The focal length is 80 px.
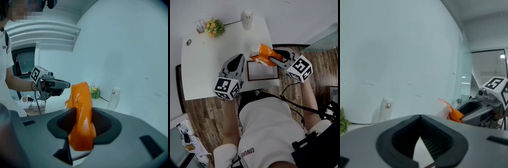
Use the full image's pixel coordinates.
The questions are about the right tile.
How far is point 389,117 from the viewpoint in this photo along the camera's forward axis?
351 mm

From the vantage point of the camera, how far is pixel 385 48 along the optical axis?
15.86 inches

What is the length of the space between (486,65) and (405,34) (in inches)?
177.88

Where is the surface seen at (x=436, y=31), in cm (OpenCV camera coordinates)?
(15.2, -58.6, 73.5)

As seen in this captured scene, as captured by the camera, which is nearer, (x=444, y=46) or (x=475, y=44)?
(x=444, y=46)

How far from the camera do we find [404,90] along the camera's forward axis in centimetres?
52.6

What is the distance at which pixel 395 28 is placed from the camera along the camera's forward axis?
1.387 ft

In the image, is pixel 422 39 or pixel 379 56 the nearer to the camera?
pixel 379 56

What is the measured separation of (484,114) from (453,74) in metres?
0.964

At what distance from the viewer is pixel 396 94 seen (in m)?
0.486

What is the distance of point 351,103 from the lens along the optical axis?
0.980 ft

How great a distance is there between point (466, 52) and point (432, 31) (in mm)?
875

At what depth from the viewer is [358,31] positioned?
0.271m

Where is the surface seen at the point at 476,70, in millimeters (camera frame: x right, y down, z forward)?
(2728, -673, 3493)

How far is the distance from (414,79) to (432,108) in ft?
1.244

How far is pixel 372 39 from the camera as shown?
1.111 feet

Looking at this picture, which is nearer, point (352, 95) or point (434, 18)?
point (352, 95)

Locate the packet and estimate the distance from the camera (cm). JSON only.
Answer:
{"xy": [451, 111], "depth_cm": 16.8}
